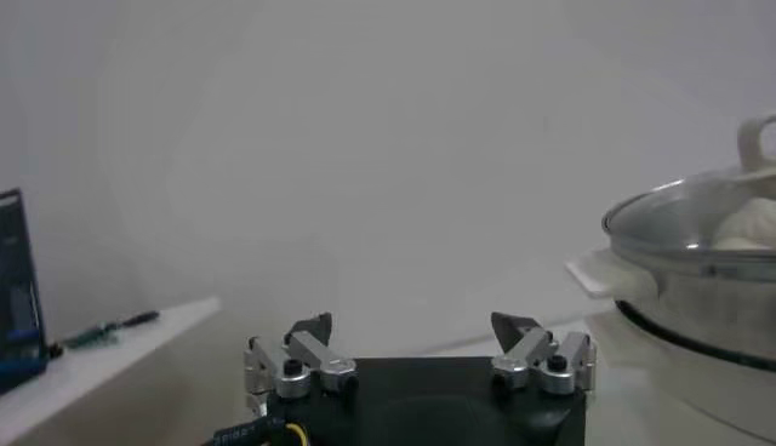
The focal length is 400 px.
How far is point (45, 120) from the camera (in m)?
0.731
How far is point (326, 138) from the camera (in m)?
0.664
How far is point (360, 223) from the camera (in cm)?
67.7
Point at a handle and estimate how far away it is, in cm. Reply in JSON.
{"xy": [612, 279], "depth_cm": 29.8}
